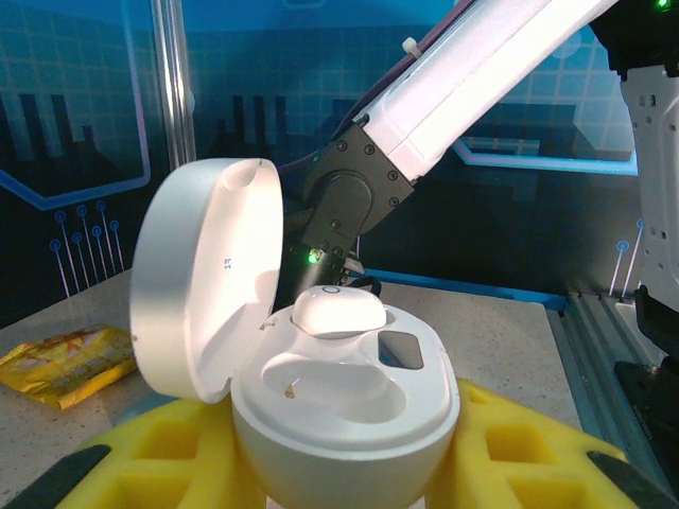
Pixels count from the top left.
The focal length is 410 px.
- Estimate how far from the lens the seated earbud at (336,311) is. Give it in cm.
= 8.7
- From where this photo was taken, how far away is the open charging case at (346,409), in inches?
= 2.8
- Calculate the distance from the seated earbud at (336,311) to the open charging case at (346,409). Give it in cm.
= 2.2
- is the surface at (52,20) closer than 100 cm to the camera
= Yes
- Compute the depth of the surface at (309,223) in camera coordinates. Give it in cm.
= 26.5
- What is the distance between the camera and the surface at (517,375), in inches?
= 18.4
